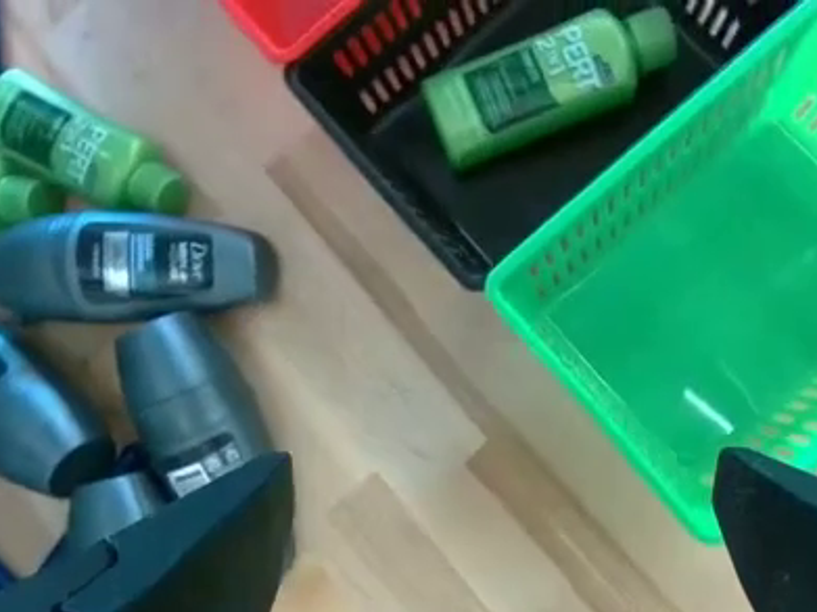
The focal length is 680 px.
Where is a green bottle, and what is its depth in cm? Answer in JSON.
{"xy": [34, 126], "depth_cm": 28.7}
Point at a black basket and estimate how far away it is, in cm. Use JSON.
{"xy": [402, 40], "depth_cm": 26.8}
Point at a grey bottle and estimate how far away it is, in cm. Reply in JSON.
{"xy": [30, 425], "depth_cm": 26.2}
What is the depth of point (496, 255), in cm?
28.0
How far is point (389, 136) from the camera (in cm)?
29.0
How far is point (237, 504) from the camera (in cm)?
8.5
